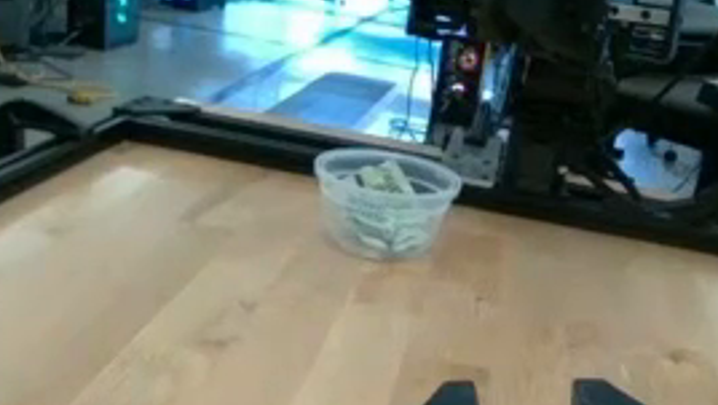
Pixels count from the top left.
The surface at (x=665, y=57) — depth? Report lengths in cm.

54.5 cm.

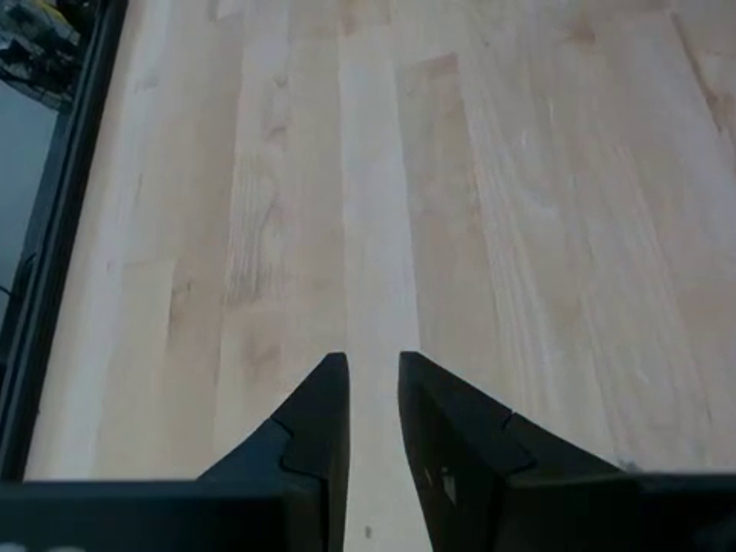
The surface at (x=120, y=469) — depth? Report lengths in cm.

33.1 cm.

